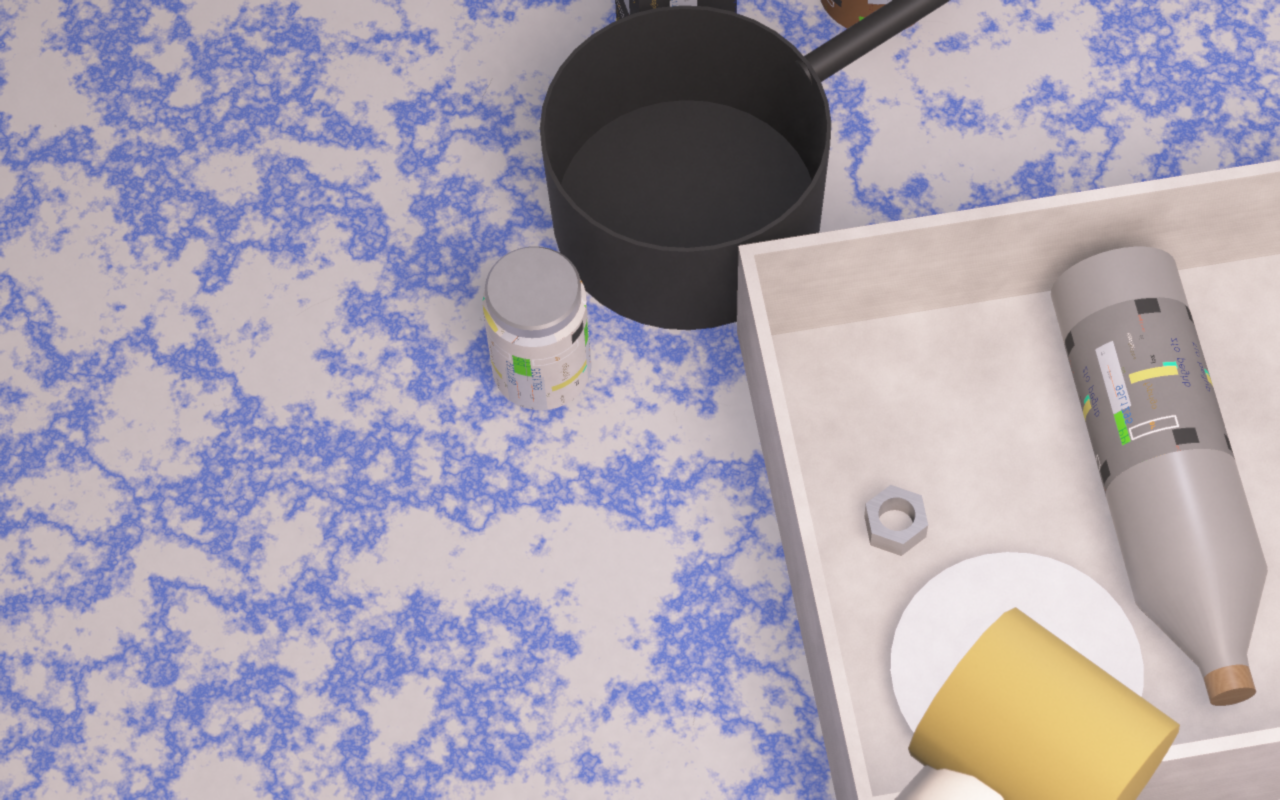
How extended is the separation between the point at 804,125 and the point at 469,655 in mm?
452

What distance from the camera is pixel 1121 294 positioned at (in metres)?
1.83

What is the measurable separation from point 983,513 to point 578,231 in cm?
33.6

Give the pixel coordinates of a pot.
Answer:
(691,152)

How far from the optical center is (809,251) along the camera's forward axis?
182.1 centimetres

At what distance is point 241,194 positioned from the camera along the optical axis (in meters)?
1.98

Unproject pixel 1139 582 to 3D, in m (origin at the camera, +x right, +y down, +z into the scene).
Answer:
(0.323, 0.118, 1.764)

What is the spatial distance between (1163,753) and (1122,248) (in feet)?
2.60

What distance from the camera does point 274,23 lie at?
2053 millimetres

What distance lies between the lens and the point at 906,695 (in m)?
1.78

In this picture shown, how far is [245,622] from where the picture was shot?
1.83 meters

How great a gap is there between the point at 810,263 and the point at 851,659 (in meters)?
0.27

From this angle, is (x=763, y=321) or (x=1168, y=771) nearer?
(x=1168, y=771)

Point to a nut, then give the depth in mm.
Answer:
(898,503), 1844 mm

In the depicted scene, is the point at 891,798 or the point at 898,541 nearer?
the point at 891,798

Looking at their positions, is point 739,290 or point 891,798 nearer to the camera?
point 891,798

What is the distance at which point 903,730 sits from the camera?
5.845ft

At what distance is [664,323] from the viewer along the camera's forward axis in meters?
1.92

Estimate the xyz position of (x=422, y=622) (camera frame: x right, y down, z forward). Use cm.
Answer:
(-14.6, 14.9, 182.7)
